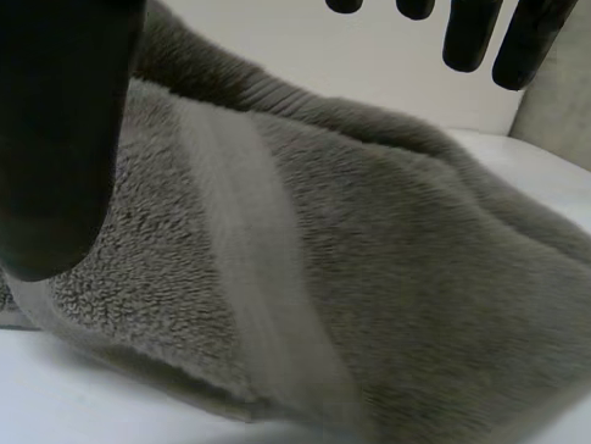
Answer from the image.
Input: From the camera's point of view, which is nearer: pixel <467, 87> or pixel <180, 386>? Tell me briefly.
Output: It looks like pixel <180, 386> is nearer.
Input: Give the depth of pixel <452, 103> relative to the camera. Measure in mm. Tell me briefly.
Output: Estimated at 737 mm.
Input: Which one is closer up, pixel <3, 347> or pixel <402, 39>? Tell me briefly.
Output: Pixel <3, 347> is nearer.
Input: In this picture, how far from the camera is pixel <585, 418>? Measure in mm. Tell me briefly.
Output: I'd estimate 221 mm.
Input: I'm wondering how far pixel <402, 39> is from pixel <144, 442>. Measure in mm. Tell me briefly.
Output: Straight line: 623 mm.
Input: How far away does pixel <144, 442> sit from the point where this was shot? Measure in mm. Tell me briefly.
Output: Estimated at 171 mm.
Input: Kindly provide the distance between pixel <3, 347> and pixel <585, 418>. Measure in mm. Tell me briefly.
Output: I'd say 258 mm.
